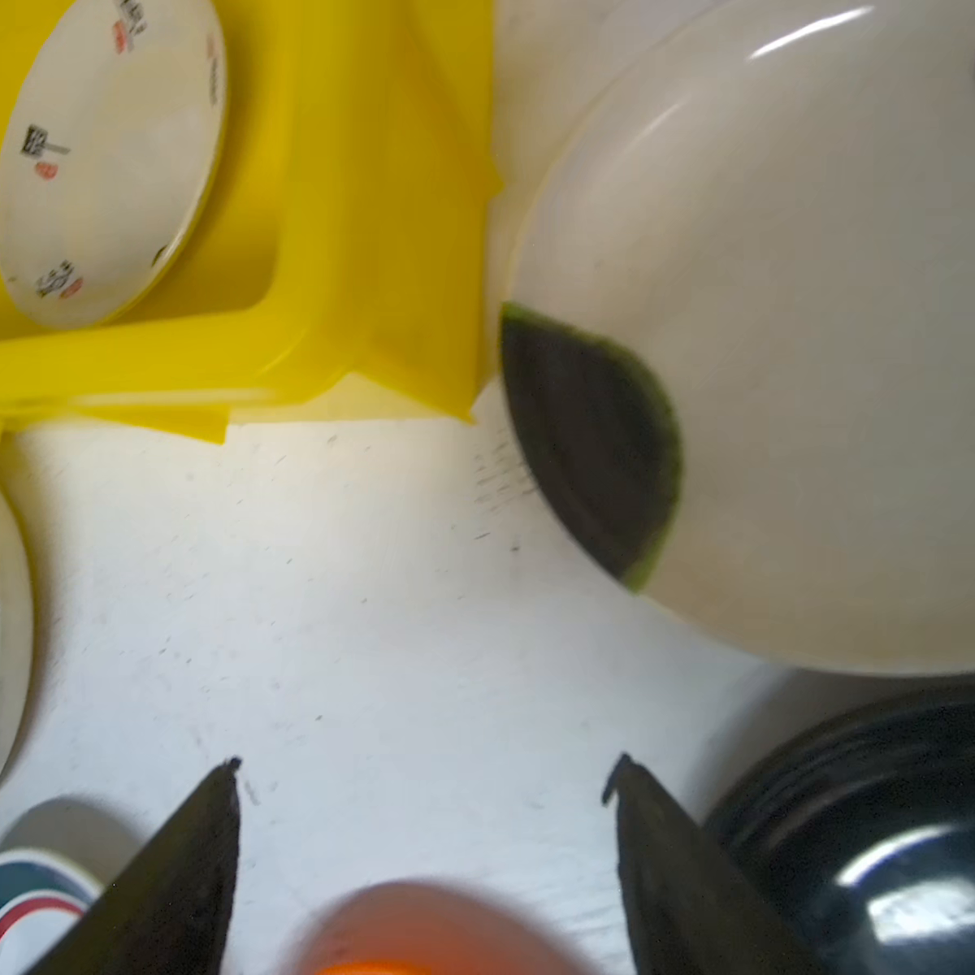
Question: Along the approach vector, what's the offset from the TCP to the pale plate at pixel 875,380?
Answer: Around 0.061 m

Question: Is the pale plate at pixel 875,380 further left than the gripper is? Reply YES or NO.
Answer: NO

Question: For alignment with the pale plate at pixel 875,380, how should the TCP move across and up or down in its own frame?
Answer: Right by 0.106 m / up by 0.049 m

